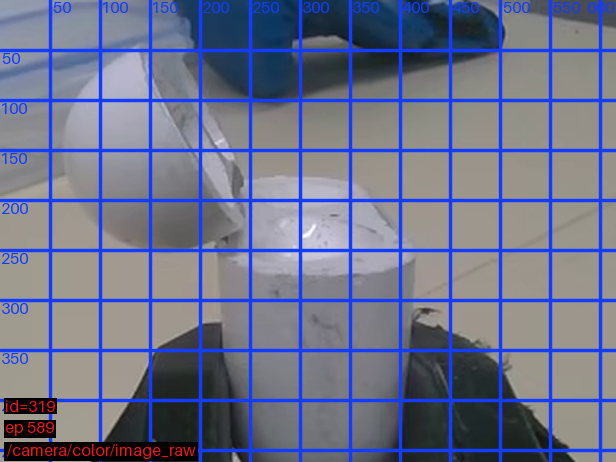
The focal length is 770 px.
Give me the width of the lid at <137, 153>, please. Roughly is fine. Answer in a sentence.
To grasp the lid at <137, 153>, the gripper must open about 16 mm.
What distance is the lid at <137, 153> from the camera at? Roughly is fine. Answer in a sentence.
The camera depth at the lid at <137, 153> is 73 mm.
